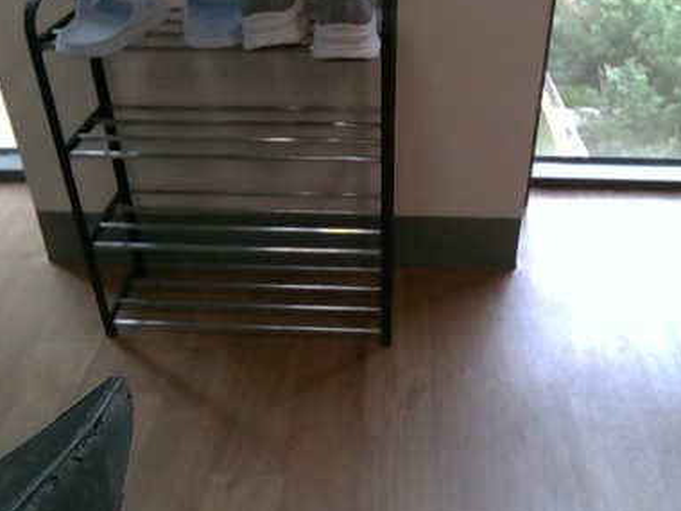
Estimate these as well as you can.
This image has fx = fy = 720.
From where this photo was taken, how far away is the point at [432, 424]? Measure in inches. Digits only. 41
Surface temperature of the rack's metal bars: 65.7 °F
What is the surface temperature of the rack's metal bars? 65.7 °F
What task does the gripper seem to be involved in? Probably organizing shoes
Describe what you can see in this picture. A black-framed rack with metal bars stands against a wall on a wood-look floor, with footwear on its top level, bright windows to the sides and a dark gripper tip at the lower left.
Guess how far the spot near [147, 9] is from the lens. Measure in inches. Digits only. 41
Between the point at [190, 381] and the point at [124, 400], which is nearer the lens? point at [124, 400]
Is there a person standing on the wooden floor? No, nobody is standing on the floor.
